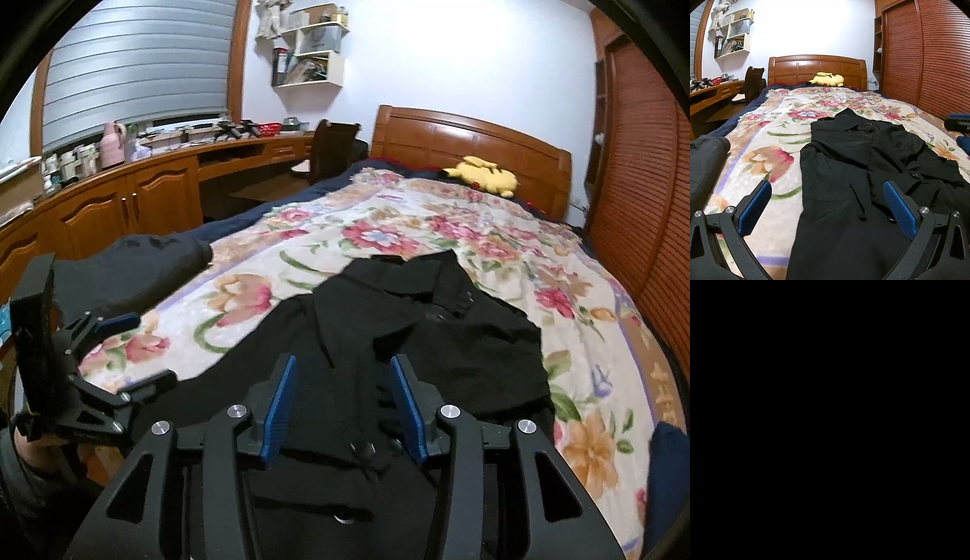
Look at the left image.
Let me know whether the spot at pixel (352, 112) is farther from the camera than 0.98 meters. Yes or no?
Yes.
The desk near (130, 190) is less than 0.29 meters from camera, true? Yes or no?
No.
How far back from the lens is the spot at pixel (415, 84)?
~1.32 meters.
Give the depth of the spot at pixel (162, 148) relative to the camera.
~1.03 meters.
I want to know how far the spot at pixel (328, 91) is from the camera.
~1.54 meters.
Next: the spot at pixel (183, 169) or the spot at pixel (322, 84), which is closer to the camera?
The spot at pixel (183, 169).
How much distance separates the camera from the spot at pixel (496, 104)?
~1.18 meters.
